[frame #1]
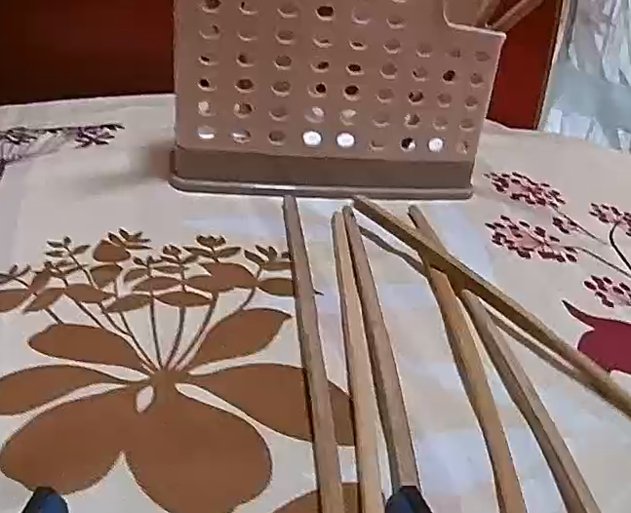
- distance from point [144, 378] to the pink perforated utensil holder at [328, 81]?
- The distance separating point [144, 378] and the pink perforated utensil holder at [328, 81] is roughly 0.189 meters.
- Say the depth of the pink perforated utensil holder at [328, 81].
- The pink perforated utensil holder at [328, 81] has a depth from the camera of 0.310 meters.
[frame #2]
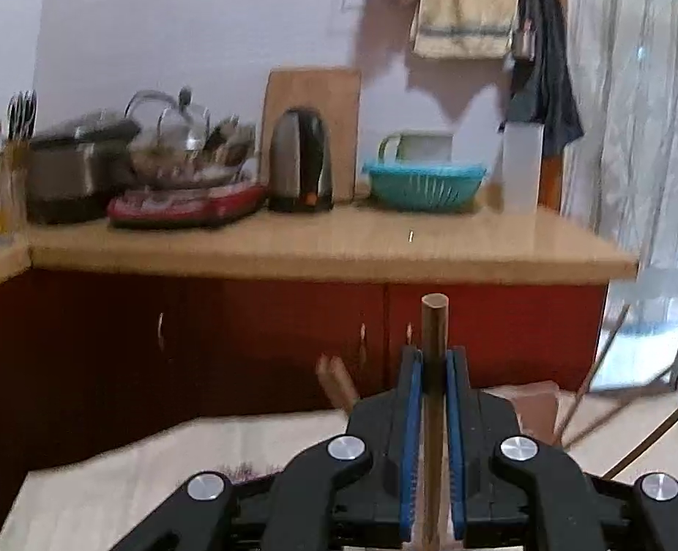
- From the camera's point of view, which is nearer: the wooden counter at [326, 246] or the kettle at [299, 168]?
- Weighing the wooden counter at [326, 246] against the kettle at [299, 168] for camera distance, the nearer is the wooden counter.
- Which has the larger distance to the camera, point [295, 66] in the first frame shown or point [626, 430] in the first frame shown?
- Between point [295, 66] in the first frame shown and point [626, 430] in the first frame shown, the one lying at greater depth is point [295, 66] in the first frame shown.
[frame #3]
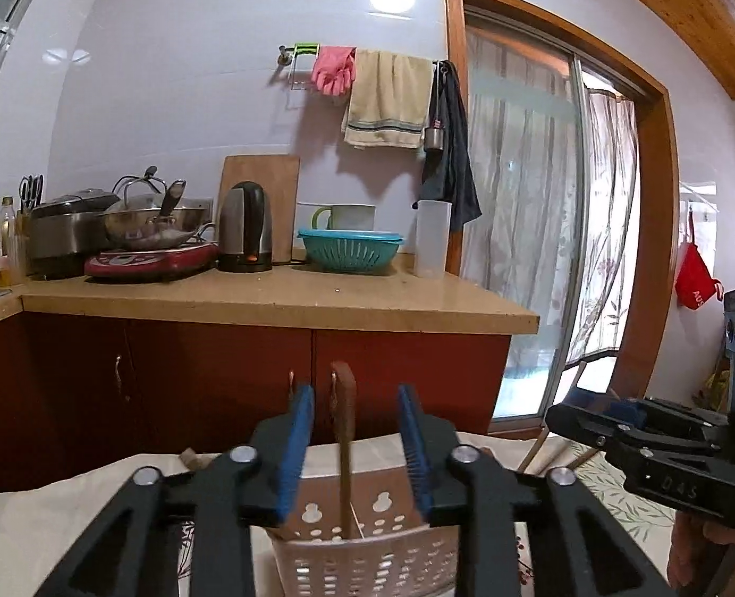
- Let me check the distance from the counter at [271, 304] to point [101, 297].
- The counter at [271, 304] and point [101, 297] sit about 0.350 meters from each other.
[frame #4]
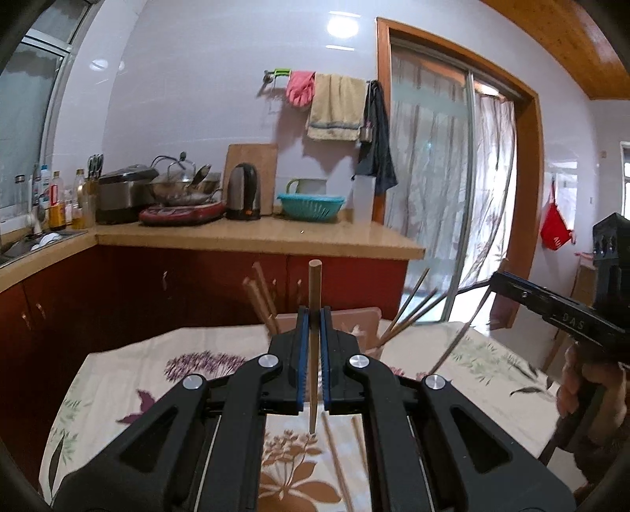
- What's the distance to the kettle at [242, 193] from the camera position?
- The camera depth at the kettle at [242, 193] is 0.898 meters.
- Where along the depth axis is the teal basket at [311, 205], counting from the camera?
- The teal basket at [311, 205] has a depth from the camera of 0.942 meters.
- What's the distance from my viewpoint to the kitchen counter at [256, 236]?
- The range from the camera to the kitchen counter at [256, 236] is 0.679 meters.
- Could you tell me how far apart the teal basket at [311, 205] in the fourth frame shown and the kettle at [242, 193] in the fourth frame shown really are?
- The real-world distance between the teal basket at [311, 205] in the fourth frame shown and the kettle at [242, 193] in the fourth frame shown is approximately 0.275 meters.
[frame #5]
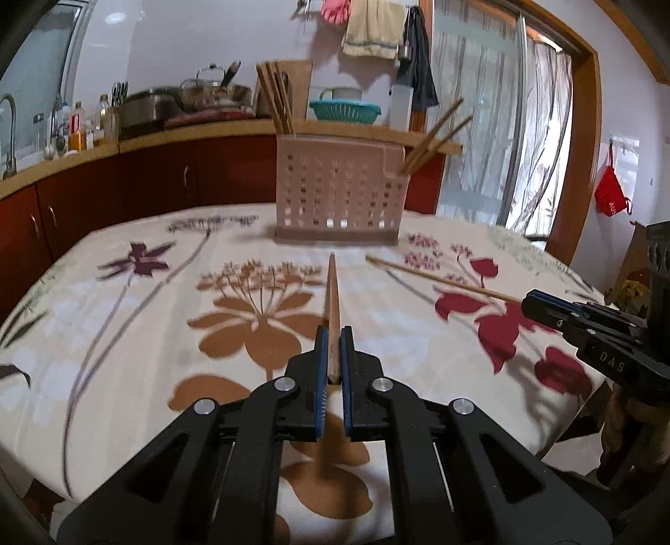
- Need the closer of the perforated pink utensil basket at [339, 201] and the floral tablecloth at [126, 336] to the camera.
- The perforated pink utensil basket at [339, 201] and the floral tablecloth at [126, 336] differ in depth, and the closer of them is the floral tablecloth.
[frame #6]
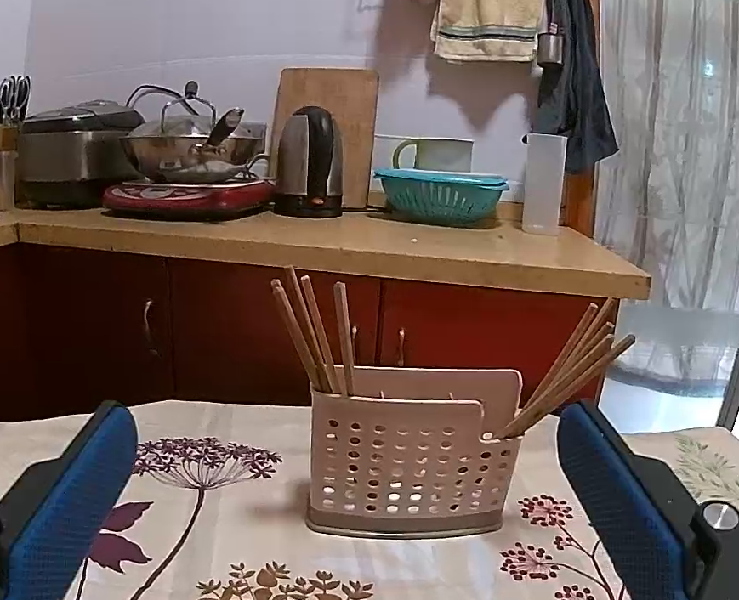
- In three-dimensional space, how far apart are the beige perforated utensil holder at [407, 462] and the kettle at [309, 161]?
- In the real scene, the beige perforated utensil holder at [407, 462] and the kettle at [309, 161] are separated by 0.755 meters, point to point.
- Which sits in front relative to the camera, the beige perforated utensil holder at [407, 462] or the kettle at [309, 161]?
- Of the beige perforated utensil holder at [407, 462] and the kettle at [309, 161], the lower depth value goes to the beige perforated utensil holder.
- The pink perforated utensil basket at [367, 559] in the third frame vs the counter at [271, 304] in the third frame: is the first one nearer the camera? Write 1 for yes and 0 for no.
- 1
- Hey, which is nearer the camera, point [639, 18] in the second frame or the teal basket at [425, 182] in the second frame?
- Of point [639, 18] in the second frame and the teal basket at [425, 182] in the second frame, nearest the camera position is the teal basket at [425, 182] in the second frame.
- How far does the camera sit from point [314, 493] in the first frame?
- Measured from the camera, point [314, 493] in the first frame is 0.161 meters away.
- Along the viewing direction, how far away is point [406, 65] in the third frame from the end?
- In camera coordinates, point [406, 65] in the third frame from the end has a depth of 1.221 meters.
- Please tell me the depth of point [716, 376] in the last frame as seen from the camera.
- Point [716, 376] in the last frame lies at roughly 1.482 meters from the camera.
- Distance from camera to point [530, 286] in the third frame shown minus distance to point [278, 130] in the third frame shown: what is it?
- How much farther point [530, 286] in the third frame shown is than point [278, 130] in the third frame shown from the camera: 0.437 meters.
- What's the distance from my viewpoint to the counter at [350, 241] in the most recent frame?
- The z-distance from the camera to the counter at [350, 241] in the most recent frame is 0.839 meters.
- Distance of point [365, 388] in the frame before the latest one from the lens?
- The camera depth at point [365, 388] in the frame before the latest one is 0.078 meters.
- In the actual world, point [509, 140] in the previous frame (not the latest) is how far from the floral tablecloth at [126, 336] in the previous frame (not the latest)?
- A straight line from point [509, 140] in the previous frame (not the latest) to the floral tablecloth at [126, 336] in the previous frame (not the latest) would be 1.890 meters long.
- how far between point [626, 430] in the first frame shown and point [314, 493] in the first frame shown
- The distance separating point [626, 430] in the first frame shown and point [314, 493] in the first frame shown is roughly 0.127 meters.
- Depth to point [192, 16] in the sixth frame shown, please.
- From where the picture was taken, point [192, 16] in the sixth frame shown is about 1.249 meters away.
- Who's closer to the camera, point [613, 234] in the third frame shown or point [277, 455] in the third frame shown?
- Comparing point [613, 234] in the third frame shown and point [277, 455] in the third frame shown, the smaller distance from the camera belongs to point [277, 455] in the third frame shown.
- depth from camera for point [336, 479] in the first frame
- The distance from the camera to point [336, 479] in the first frame is 0.165 meters.
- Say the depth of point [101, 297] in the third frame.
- The distance from the camera to point [101, 297] in the third frame comes out to 0.466 meters.
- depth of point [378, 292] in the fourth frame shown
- The camera is separated from point [378, 292] in the fourth frame shown by 0.741 meters.
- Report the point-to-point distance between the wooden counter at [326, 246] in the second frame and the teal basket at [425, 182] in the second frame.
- Straight-line distance, the wooden counter at [326, 246] in the second frame to the teal basket at [425, 182] in the second frame: 0.324 meters.
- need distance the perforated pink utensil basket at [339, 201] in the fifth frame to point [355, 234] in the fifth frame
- The segment joining the perforated pink utensil basket at [339, 201] in the fifth frame and point [355, 234] in the fifth frame has a length of 0.053 meters.
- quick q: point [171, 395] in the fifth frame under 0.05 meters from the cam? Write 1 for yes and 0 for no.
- 0
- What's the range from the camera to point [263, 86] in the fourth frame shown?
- The estimated depth of point [263, 86] in the fourth frame shown from the camera is 1.020 meters.
